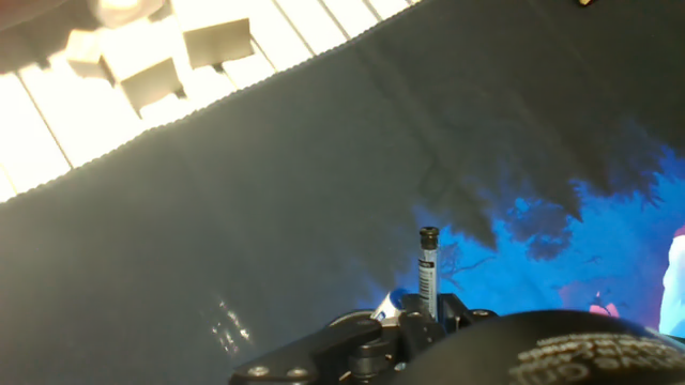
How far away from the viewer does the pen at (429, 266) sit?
16.4 cm
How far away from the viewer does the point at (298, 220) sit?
43.8 cm
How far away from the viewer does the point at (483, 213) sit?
47.3 cm
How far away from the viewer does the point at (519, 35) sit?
56.2 cm
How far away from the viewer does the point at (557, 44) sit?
56.7 cm
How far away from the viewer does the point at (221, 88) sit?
47.7 cm
